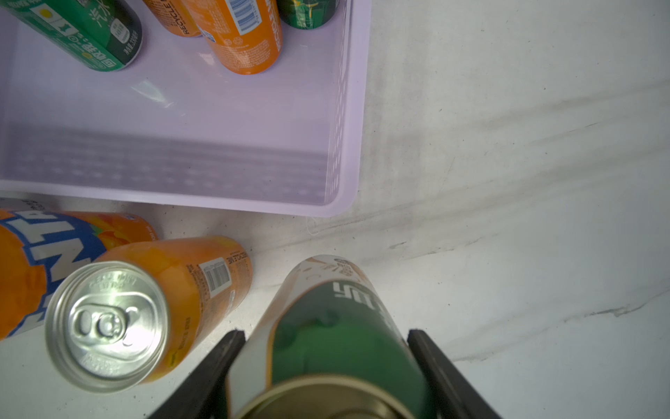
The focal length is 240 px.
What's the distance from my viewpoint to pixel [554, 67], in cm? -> I'd estimate 24.0 cm.
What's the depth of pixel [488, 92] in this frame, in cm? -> Somewhere near 23.5 cm.
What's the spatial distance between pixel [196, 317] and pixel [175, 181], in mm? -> roughly 147 mm
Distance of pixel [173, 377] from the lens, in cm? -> I'd say 20.7 cm.
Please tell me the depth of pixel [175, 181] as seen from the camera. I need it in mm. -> I'd estimate 214 mm.
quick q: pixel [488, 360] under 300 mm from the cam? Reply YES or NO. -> YES
